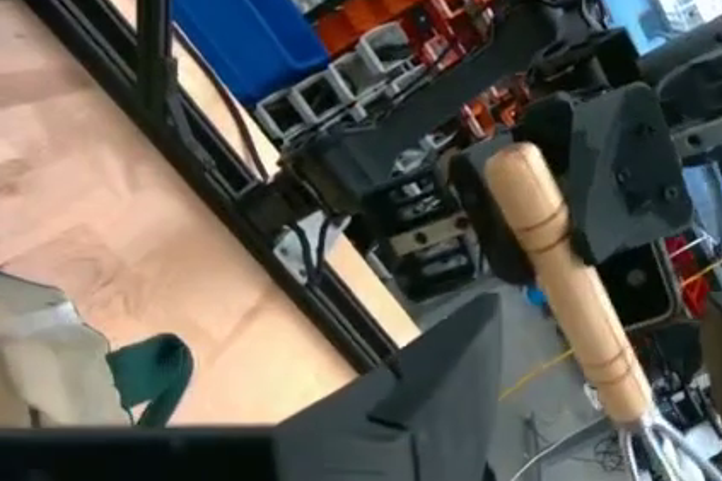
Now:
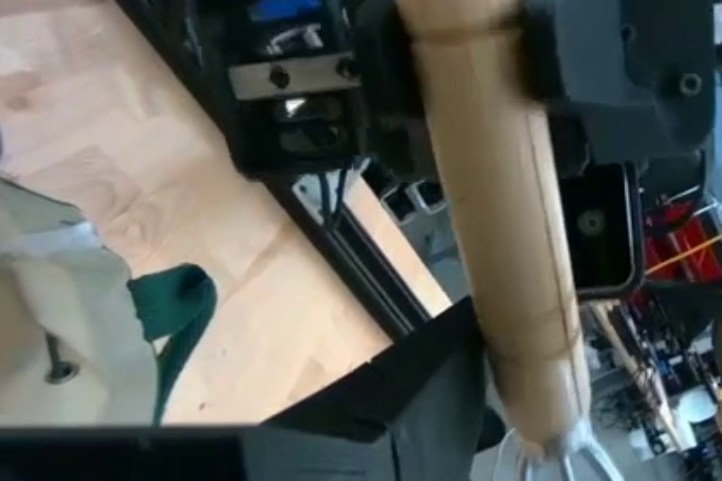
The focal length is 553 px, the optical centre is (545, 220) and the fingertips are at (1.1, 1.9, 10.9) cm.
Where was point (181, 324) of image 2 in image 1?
[159, 391]
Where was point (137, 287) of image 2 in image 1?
[115, 359]
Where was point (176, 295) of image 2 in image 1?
[153, 364]
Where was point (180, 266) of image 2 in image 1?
[157, 337]
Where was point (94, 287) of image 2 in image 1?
[75, 362]
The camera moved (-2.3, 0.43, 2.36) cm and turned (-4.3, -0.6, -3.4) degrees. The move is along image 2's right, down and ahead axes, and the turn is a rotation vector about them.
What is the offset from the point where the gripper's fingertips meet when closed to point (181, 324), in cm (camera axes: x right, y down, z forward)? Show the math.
Match in image 1: (159, 391)
Lens distortion: small, but the shift is too small to rely on once the turn is undone
Depth by eye ≈ 23.1 cm
Right of the camera ≈ -15.4 cm
Down from the camera ≈ 4.4 cm
Offset = (right, down, depth) − fingertips = (-15.4, 4.4, 23.1) − (1.1, 1.9, 10.9) = (-16.5, 2.5, 12.2) cm
Is that point where the fingertips would close? no
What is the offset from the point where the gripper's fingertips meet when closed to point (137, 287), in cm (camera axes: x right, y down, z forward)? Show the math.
Match in image 1: (115, 359)
Lens distortion: small
Corrected for the turn = (115, 359) rotated by (4.3, 0.6, 3.4) degrees = (124, 290)
Shift in x = 124 − 137 = -13 px
Pixels from centre = 124 − 545 = -421 px
Depth = (focal length × move right − pixels from centre × move ahead) ÷ shift = (553 × (-2.3) − (-421) × 2.36) ÷ (-13) = (-1271.9 − (-993.56)) ÷ (-13) = -278.34 ÷ (-13) = 21.4 cm
Right of the camera ≈ -16.1 cm
Down from the camera ≈ 2.6 cm
Offset = (right, down, depth) − fingertips = (-16.1, 2.6, 21.4) − (1.1, 1.9, 10.9) = (-17.2, 0.7, 10.5) cm
Is that point where the fingertips would close? no
